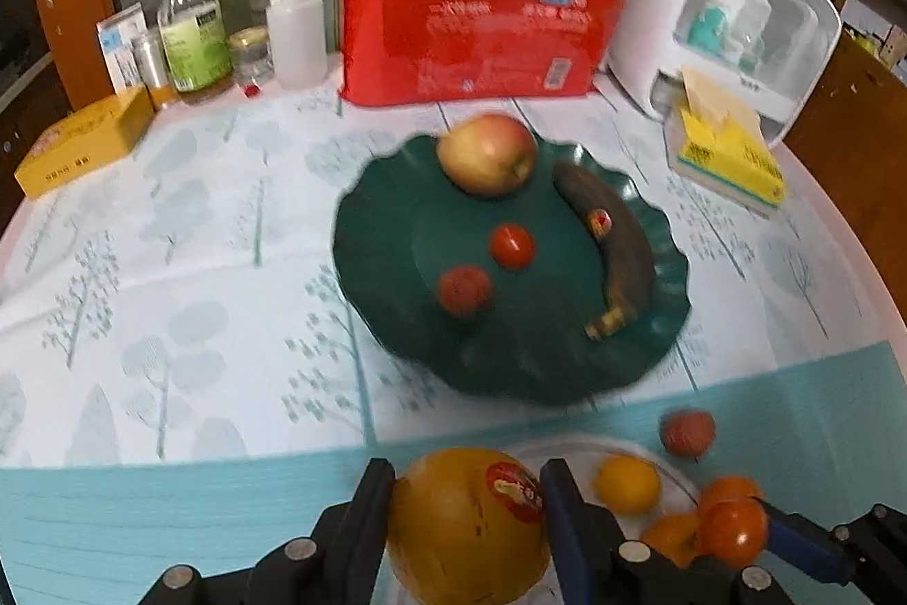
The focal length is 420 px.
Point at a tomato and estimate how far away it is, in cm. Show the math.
Location: (511, 244)
Edge pixels: (494, 229), (529, 264)
Span in the image = √((529 - 494)² + (264 - 229)²) = 49 px
Physical span ≈ 3.0 cm
Distance from the camera = focal length × physical span / span in the image = 420 × 3.0 / 49 = 25.7 cm
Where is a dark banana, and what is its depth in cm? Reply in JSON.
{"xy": [606, 216], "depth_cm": 26.9}
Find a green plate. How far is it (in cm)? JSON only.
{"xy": [404, 226], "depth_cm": 27.7}
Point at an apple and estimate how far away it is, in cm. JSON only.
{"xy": [488, 154], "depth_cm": 25.6}
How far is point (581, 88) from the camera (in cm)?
40.0
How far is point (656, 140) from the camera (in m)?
0.40
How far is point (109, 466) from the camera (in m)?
0.19
